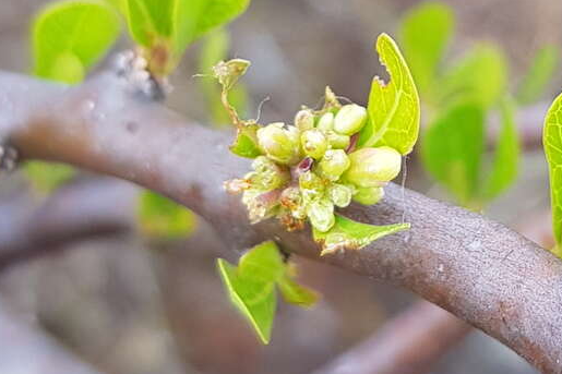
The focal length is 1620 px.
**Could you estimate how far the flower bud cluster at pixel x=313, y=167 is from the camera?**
The camera is 12.9 cm from the flower bud cluster at pixel x=313, y=167.

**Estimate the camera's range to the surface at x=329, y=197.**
It's 12.8 cm away.

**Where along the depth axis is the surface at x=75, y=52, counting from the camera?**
About 18.1 cm from the camera.

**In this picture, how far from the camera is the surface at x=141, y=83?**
Close to 16.8 cm.

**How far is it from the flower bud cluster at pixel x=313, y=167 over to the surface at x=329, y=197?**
Somewhere around 0.3 cm.

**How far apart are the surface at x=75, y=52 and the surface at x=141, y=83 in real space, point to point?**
Best guess: 1.7 cm.

